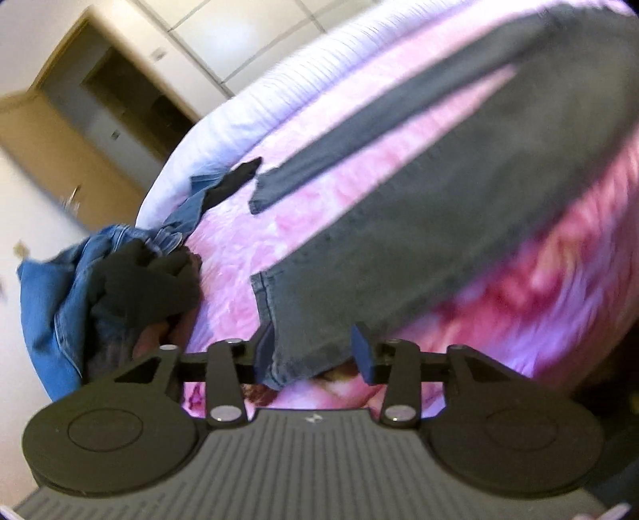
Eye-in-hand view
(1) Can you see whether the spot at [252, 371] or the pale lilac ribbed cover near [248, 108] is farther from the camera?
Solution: The pale lilac ribbed cover near [248, 108].
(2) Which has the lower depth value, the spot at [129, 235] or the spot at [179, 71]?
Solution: The spot at [129, 235].
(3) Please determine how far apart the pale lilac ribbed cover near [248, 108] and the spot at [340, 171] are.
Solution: About 51.1 centimeters.
